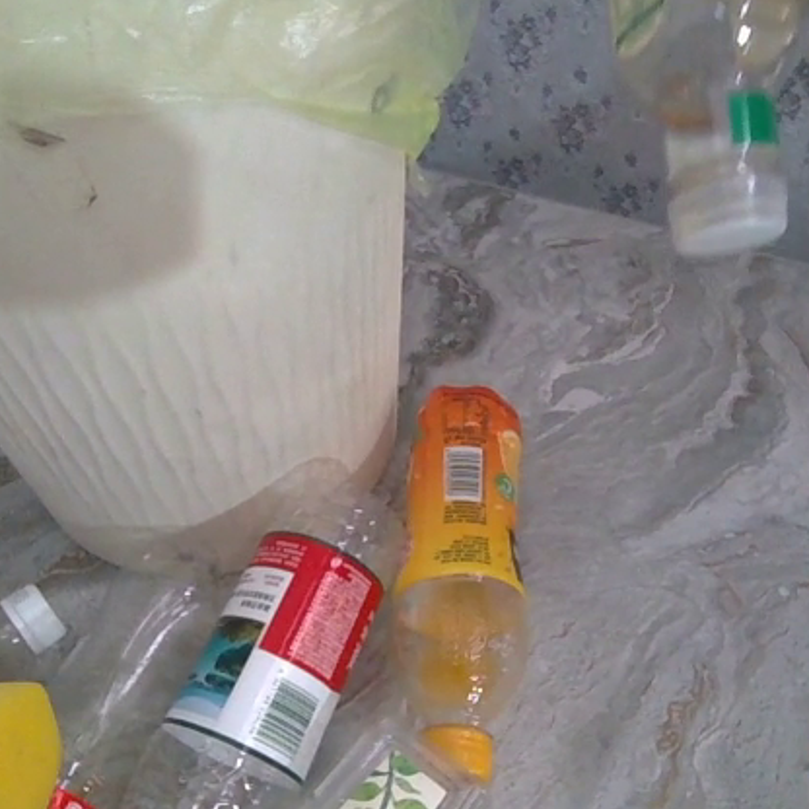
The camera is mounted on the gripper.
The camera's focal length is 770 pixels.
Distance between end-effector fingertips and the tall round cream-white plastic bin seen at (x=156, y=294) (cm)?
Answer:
roughly 21.4 cm
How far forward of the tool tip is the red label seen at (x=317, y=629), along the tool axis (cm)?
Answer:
Around 18.3 cm to go.
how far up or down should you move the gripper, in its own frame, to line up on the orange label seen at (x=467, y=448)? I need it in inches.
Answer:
The up/down offset of the orange label seen at (x=467, y=448) from the tool axis, in the gripper frame, is 3.9 in down.
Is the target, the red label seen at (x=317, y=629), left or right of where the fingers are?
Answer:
I'm going with left.
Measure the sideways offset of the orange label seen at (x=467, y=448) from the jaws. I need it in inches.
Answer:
0.7 in right to line up with the orange label seen at (x=467, y=448).
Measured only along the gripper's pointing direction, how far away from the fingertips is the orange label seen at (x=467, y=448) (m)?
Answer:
0.280 m or so.
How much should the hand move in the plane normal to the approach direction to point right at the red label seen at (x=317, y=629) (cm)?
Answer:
To line the gripper up with the red label seen at (x=317, y=629) in its own frame, it should move 4.7 cm left and 13.5 cm down.
